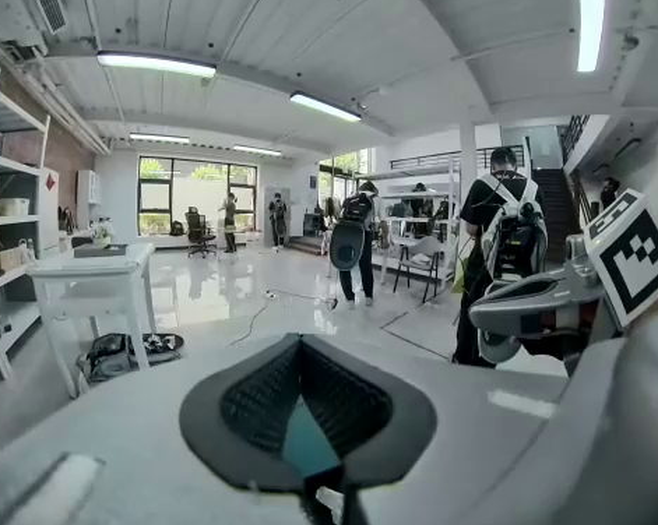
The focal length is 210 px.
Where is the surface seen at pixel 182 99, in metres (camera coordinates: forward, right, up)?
(2.118, -2.155, 2.445)

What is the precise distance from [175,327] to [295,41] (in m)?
3.069

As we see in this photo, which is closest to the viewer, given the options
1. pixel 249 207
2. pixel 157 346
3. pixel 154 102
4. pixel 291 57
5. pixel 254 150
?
pixel 157 346

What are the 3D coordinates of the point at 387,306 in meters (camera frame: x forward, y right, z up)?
(2.469, 0.683, -0.514)

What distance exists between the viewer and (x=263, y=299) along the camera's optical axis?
241.2 centimetres

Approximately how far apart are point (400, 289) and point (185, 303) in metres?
2.767

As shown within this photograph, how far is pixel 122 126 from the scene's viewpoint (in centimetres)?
223.6

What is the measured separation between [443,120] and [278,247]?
4.518m

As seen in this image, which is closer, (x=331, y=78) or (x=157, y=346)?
(x=157, y=346)

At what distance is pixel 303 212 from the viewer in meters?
5.302

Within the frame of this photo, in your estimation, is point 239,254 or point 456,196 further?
point 239,254

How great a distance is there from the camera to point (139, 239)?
360.8cm

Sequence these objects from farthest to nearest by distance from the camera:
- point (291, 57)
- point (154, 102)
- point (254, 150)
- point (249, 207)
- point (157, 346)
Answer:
point (249, 207), point (254, 150), point (154, 102), point (291, 57), point (157, 346)

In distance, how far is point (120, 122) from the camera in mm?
1970

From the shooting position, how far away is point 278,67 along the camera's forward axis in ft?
6.013

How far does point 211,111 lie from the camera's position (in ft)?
8.534

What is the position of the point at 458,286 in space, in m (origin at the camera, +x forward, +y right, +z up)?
(2.010, 1.293, -0.265)

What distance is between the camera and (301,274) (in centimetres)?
344.7

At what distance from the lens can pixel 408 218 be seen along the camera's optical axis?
3426mm

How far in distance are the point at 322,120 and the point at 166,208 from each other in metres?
3.933

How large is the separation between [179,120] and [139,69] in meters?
1.483

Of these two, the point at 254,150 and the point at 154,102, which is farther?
the point at 254,150

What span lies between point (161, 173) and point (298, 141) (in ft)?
10.742
